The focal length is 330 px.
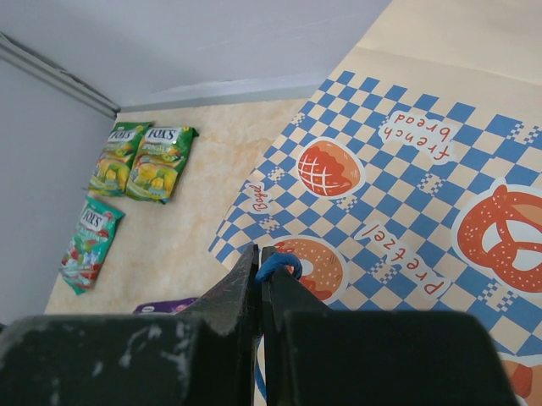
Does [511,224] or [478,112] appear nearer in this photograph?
[511,224]

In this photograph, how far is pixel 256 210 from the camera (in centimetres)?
22.6

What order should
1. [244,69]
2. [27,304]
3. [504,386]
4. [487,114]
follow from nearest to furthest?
[504,386]
[487,114]
[244,69]
[27,304]

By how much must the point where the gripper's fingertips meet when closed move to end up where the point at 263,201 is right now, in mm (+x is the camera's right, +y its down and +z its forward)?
(-1, -23, 82)

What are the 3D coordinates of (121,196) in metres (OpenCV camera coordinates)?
(-0.298, -0.018, 0.661)

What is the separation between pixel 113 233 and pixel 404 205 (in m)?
0.58

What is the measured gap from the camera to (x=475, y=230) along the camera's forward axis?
0.17 m

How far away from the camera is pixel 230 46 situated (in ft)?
1.60

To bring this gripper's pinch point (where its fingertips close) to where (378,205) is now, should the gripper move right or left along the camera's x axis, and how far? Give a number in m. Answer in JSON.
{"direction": "right", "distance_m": 0.068}

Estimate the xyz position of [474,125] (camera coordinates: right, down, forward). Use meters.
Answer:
(0.120, -0.047, 0.194)

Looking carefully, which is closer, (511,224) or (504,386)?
(504,386)

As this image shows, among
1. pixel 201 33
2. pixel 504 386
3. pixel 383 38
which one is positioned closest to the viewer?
pixel 504 386

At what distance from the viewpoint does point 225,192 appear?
0.52m

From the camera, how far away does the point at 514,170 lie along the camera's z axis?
17.3 cm

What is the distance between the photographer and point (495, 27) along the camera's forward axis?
214mm

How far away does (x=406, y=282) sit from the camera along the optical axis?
0.556 ft

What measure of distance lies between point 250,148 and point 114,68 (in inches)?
13.96

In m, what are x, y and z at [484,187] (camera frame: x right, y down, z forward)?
(0.115, -0.010, 0.177)

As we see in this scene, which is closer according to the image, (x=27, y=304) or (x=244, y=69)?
(x=244, y=69)

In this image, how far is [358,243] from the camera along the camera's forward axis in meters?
0.19

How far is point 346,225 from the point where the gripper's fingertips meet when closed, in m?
0.07

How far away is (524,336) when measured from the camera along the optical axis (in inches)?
5.48

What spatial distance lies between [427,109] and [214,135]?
41.0 centimetres

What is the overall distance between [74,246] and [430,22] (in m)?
0.69

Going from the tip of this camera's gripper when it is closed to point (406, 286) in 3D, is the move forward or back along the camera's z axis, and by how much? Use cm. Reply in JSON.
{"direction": "forward", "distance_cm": 1.9}

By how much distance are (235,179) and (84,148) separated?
48.3 centimetres

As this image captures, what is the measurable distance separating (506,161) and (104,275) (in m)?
0.64
